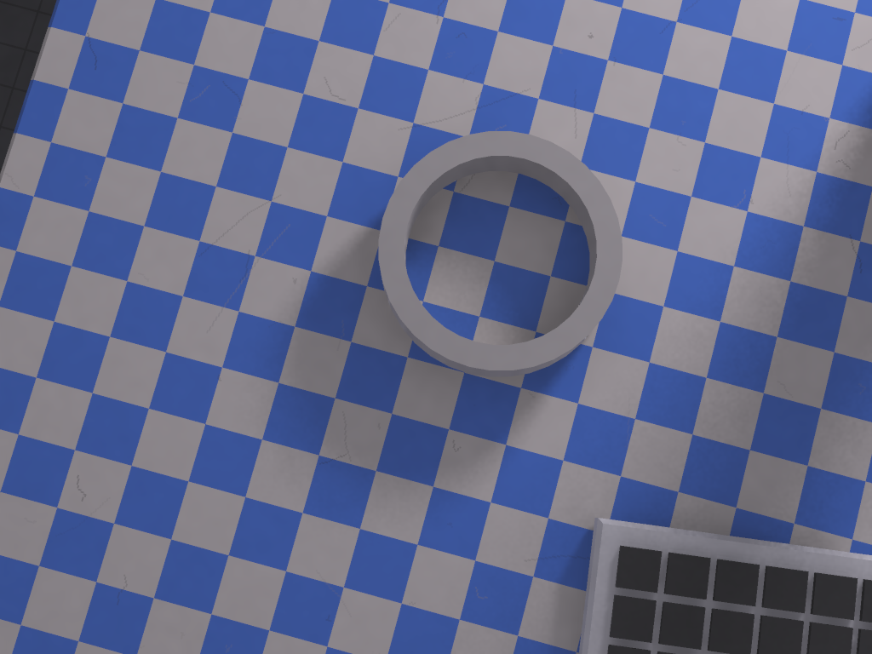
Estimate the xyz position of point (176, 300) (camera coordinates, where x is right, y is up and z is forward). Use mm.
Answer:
(-106, 11, 556)

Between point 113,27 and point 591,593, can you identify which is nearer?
point 591,593

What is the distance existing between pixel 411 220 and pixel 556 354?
8.0 cm

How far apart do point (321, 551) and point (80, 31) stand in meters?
0.240

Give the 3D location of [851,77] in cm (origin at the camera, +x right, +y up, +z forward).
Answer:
(17.5, 10.5, 56.9)

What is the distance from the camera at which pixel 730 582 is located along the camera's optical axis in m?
0.523

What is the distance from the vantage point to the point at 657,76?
56.9 cm

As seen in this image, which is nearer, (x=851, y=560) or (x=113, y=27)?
(x=851, y=560)

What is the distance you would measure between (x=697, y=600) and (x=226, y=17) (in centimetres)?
30.7

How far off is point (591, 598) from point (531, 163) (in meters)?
0.173

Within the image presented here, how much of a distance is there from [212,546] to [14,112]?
1.101 m

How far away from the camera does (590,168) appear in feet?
1.849

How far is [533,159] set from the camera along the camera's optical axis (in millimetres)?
539

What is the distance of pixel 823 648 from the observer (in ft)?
1.705

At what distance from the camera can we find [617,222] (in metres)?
0.536

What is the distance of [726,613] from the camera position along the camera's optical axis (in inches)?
20.53

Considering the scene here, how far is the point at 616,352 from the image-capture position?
553 millimetres

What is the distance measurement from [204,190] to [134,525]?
0.459 ft

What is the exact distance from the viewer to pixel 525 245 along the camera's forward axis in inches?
22.00

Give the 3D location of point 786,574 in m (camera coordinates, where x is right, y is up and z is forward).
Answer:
(0.135, -0.095, 0.523)
